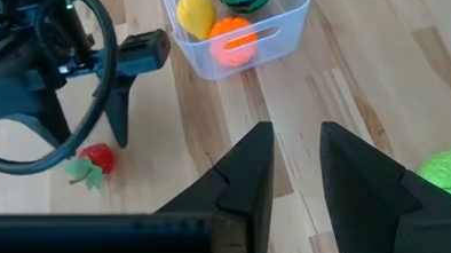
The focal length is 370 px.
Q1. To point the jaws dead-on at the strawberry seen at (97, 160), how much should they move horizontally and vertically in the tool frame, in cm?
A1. left 17.2 cm and down 13.7 cm

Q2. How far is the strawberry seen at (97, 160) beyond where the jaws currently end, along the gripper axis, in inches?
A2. around 7.9 in

